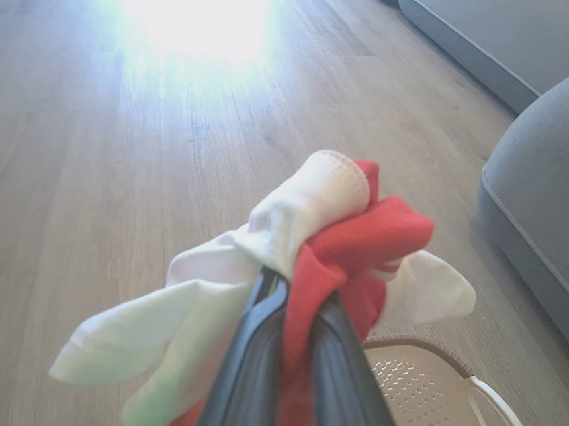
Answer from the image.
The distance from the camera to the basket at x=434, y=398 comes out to 0.350 m.
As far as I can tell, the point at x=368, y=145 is 0.797 m from the camera.
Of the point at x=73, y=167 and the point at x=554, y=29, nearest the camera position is the point at x=73, y=167.
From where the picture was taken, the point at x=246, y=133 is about 0.784 m away.
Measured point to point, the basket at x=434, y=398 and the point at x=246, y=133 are 0.642 m apart.
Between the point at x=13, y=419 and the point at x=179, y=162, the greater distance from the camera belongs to the point at x=179, y=162.
